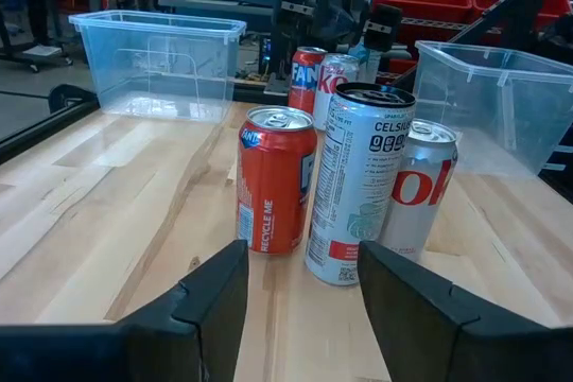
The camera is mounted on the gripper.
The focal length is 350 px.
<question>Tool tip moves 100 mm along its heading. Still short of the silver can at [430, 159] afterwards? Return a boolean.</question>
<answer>true</answer>
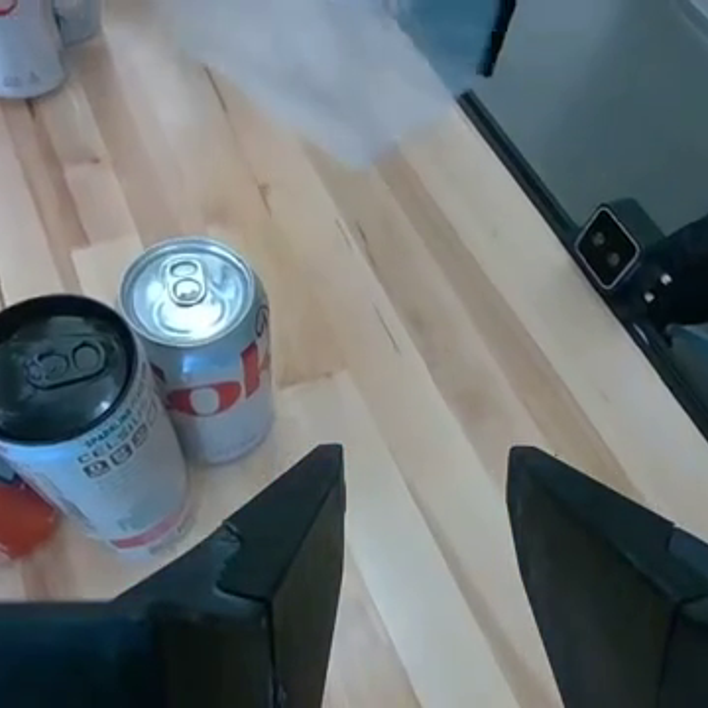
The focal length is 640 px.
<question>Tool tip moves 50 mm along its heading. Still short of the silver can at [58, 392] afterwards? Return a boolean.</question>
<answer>true</answer>
